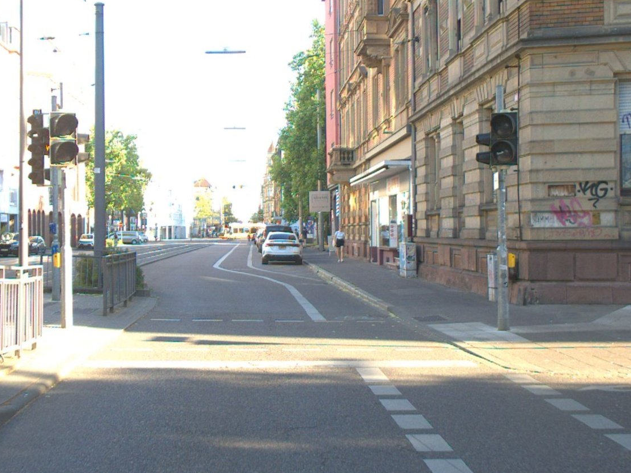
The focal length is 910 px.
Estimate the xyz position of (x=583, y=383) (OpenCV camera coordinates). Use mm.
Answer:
(2580, 1345, 8963)

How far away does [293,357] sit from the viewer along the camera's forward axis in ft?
34.8

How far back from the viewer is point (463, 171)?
78.1ft

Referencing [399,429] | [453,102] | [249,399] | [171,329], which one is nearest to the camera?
[399,429]

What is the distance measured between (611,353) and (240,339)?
4.78 m

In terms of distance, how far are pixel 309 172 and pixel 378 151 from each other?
1119 inches

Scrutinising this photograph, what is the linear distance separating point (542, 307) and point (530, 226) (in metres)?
1.78

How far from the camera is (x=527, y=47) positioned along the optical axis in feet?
56.8

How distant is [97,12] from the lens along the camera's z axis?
2119 centimetres

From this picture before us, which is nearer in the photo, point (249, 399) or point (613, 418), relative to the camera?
point (613, 418)

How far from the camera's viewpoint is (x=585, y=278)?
17.2 m

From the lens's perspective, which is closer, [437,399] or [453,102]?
[437,399]

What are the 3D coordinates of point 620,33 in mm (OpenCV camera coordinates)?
(5540, -3524, 16822)

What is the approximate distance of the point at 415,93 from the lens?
2907 cm

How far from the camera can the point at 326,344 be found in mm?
11867

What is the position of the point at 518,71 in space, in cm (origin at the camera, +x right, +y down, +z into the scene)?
(400, -312, 1824)

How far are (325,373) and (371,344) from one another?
8.45 ft

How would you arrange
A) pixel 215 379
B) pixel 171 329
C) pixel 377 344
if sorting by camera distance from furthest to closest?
pixel 171 329
pixel 377 344
pixel 215 379

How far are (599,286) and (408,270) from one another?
11.2 metres

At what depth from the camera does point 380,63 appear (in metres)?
35.9

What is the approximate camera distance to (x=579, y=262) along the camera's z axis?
17.2m

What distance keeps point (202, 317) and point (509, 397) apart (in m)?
8.57

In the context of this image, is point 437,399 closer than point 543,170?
Yes
